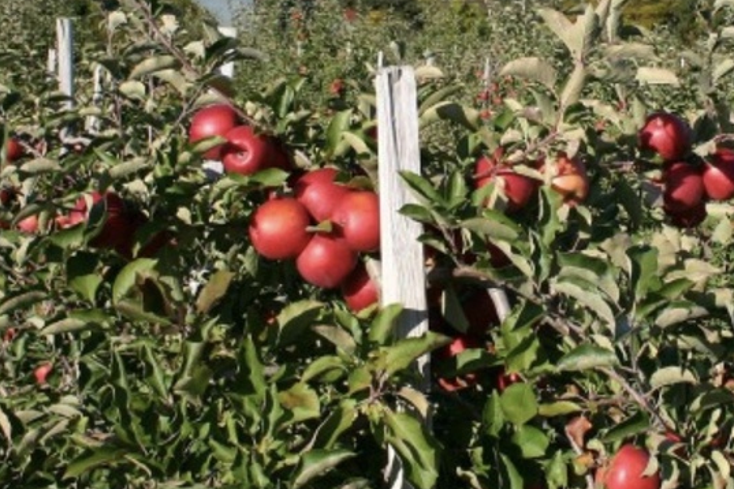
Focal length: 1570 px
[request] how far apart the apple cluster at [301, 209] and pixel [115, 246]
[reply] 0.24m
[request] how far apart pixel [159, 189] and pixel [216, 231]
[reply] 0.09m
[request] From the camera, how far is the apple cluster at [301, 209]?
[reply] 1.91m
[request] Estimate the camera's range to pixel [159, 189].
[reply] 1.93m
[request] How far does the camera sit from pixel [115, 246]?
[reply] 1.94m
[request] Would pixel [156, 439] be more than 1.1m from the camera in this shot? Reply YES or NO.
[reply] YES
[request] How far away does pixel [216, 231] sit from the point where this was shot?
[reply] 1.94m
